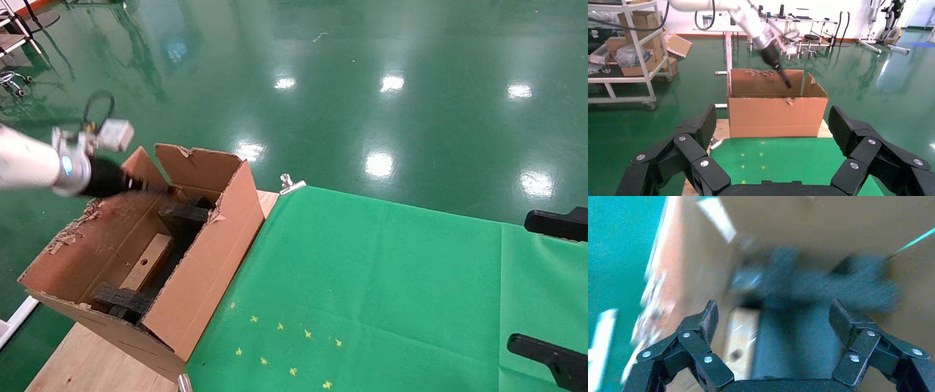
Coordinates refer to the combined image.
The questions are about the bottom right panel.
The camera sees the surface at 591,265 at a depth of 36.8 centimetres.
